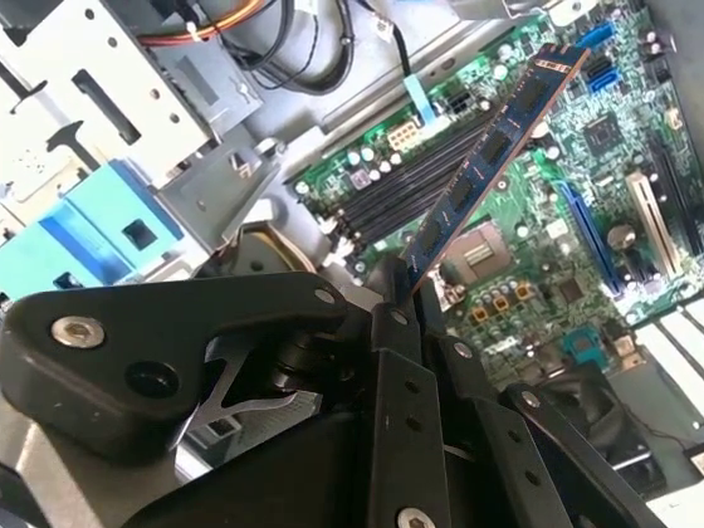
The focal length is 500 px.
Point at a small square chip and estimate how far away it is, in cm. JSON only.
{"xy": [604, 135], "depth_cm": 32.7}
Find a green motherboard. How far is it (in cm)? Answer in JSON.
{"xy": [595, 233], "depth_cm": 35.1}
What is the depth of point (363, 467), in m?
0.072
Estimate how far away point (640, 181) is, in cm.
32.9
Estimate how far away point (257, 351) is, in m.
0.100
